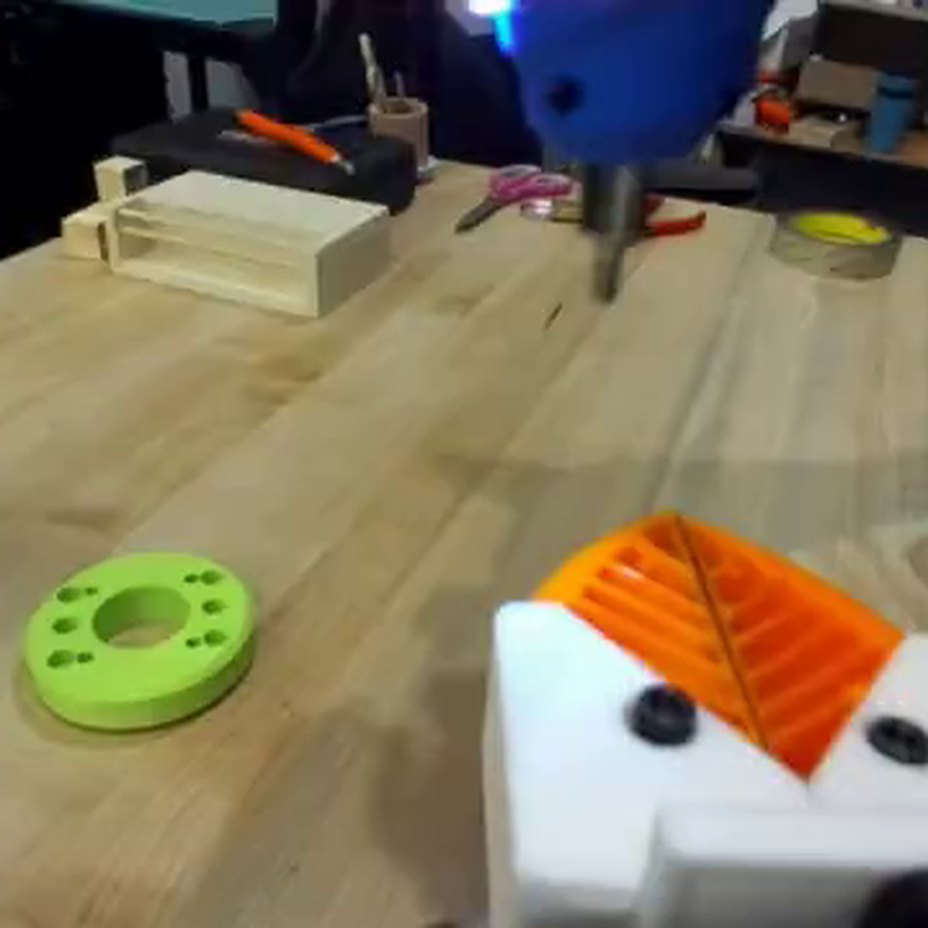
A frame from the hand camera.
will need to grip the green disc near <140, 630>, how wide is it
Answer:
~9 centimetres
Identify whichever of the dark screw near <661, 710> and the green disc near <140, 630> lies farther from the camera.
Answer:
the green disc
